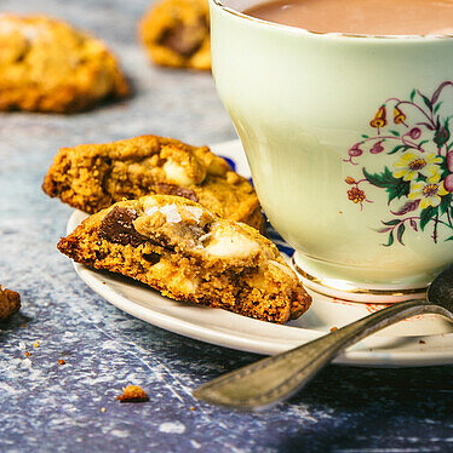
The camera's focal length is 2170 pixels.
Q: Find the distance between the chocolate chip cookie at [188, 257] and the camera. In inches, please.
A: 22.4 inches.
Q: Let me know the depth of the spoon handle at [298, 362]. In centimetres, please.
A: 54.0 centimetres.
